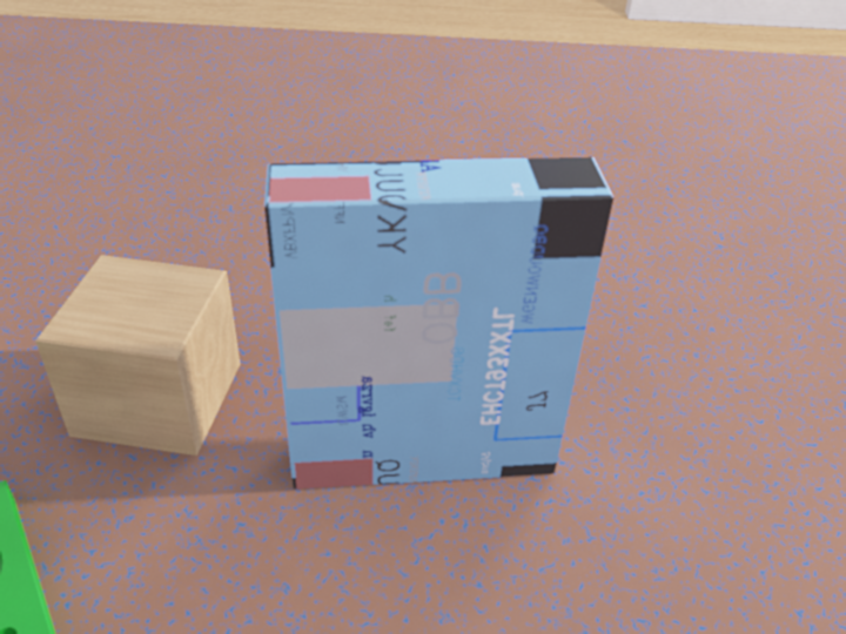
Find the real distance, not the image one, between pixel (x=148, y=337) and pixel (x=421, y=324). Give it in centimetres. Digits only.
9
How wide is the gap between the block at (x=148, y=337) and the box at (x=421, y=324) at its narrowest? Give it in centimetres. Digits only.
3
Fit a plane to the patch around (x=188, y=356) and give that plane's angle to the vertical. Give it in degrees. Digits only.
0
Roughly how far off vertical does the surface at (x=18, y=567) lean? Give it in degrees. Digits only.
90
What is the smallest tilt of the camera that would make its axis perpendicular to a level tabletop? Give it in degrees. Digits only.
49
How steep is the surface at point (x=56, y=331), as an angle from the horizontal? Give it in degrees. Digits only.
0
